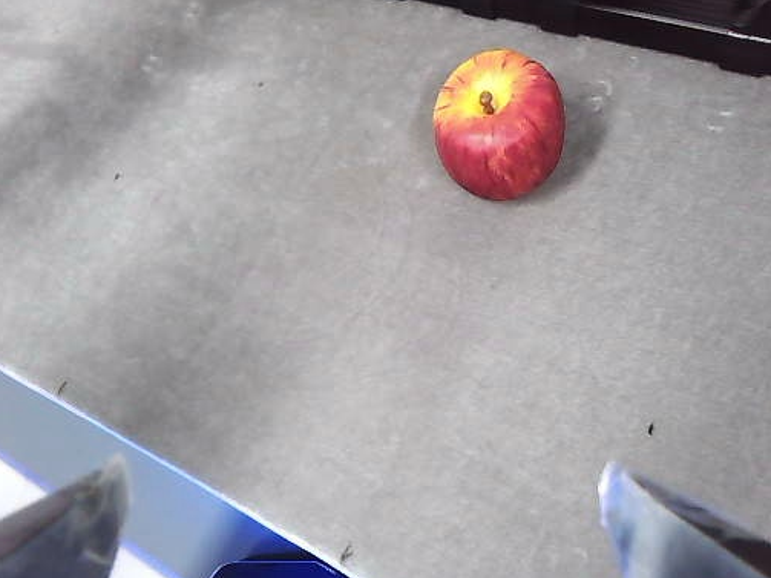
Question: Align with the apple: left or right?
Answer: Right.

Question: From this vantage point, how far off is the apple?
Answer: 13.7 inches.

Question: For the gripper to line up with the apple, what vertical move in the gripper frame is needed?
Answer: 2.1 inches up.

